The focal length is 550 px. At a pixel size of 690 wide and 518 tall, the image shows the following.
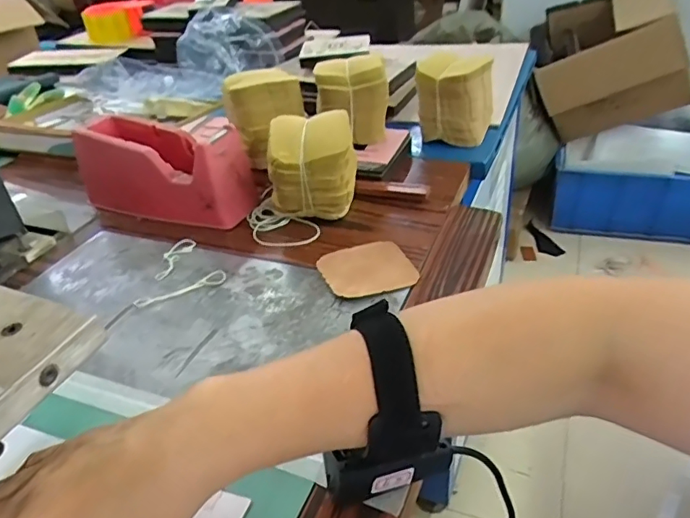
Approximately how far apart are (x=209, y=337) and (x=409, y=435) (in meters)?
0.221

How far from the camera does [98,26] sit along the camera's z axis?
1.090 meters

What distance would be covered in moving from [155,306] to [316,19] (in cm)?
199.7

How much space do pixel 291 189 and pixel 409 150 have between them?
220 millimetres

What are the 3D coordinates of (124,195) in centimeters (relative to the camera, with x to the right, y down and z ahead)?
(-24.5, -7.0, 60.8)

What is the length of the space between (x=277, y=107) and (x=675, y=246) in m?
1.816

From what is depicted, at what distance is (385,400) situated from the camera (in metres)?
0.260

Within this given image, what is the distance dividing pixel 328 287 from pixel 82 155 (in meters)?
0.338

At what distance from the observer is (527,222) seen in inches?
78.33

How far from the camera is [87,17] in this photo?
1.084 meters

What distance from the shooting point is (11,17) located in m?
1.840

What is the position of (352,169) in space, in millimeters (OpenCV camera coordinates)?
(7, -88, 541)

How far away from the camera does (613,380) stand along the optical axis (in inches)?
10.31

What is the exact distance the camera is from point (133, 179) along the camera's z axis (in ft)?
1.927

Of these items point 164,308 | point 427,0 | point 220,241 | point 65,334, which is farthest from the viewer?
point 427,0

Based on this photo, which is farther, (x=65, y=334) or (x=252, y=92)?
(x=252, y=92)

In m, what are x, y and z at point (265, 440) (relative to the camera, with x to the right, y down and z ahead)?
(-0.036, 0.083, 0.251)

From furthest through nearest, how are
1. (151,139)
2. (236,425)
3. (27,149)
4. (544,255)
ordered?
(544,255), (27,149), (151,139), (236,425)

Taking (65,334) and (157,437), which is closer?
(157,437)

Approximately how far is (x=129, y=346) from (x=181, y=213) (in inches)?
7.39

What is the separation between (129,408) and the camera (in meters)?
0.383

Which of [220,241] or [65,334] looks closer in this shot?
[65,334]

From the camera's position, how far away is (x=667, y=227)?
191.6 centimetres
